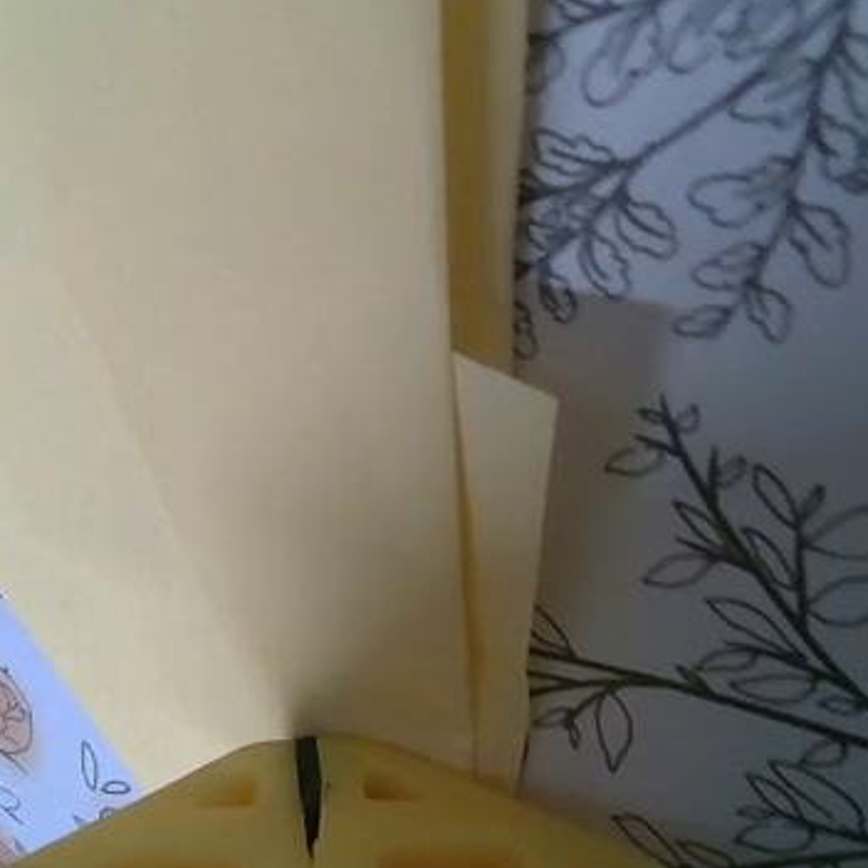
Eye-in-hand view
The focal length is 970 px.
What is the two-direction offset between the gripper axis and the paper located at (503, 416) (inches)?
0.5 inches right, 1.7 inches up

